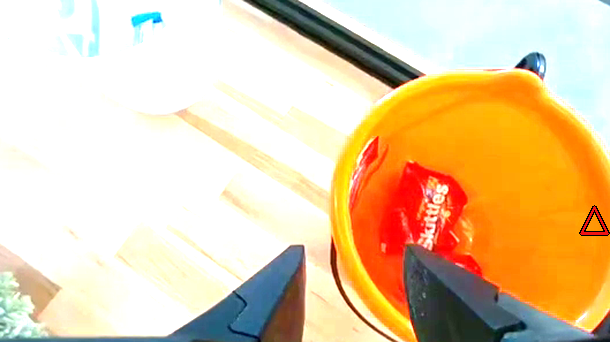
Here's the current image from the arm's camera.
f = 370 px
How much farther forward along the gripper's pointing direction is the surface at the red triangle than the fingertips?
10.7 cm ahead.
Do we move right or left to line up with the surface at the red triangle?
From what I can see, right.
